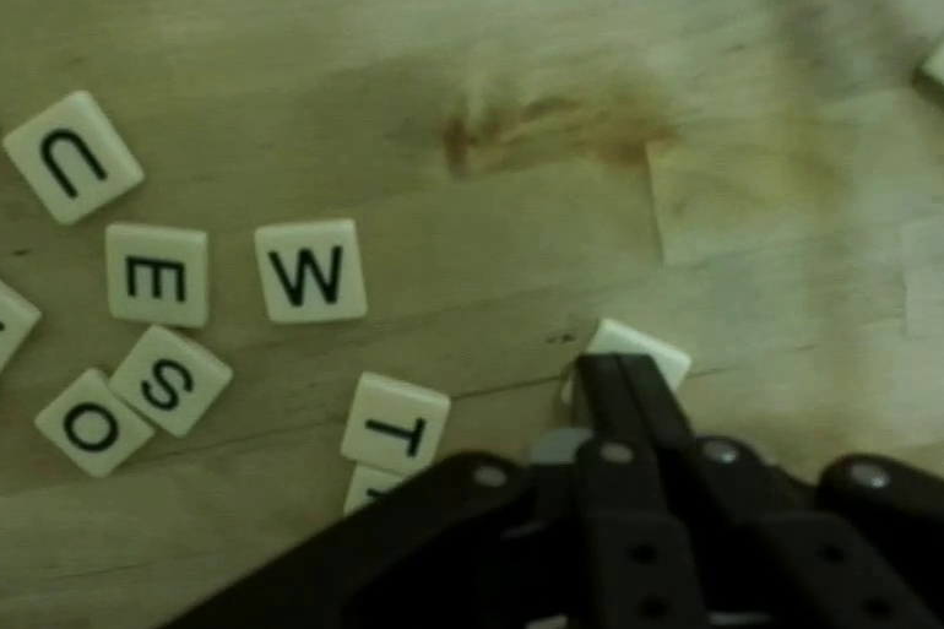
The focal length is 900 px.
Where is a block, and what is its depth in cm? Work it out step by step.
Location: (647, 343)
Endpoints: (595, 331), (685, 375)
Apparent size = sqrt((685 - 595)^2 + (375 - 331)^2) = 100 px
Physical size ≈ 2.0 cm
Depth = focal length * physical size / apparent size = 900 * 2.0 / 100 = 18.0 cm
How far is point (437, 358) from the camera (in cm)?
17.6
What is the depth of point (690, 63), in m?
0.151
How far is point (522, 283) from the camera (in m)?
0.169
